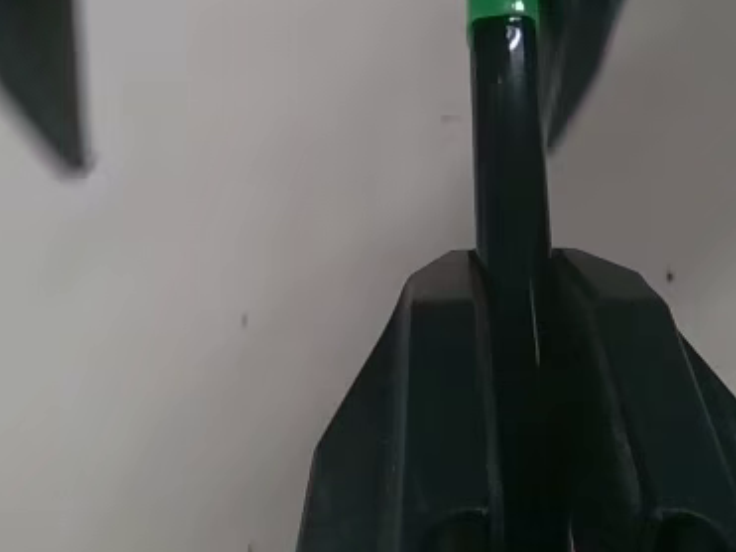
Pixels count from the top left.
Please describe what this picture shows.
A dark gripper holds a slender, glossy black rod-like object with a green section at its visible upper end, above a pale surface bearing a few small dark marks.
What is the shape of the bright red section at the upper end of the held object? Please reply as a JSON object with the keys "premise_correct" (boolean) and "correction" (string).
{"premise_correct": false, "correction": "The section at the upper end of the held object is green, not red; it appears as a band cut off by the top edge of the image, so its full shape is not visible."}
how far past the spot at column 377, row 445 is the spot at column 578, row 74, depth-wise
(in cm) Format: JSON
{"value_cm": 3.9}
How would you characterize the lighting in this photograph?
The lighting is rather dim, leaving the pale surface looking greyish and the dark parts with little visible detail.
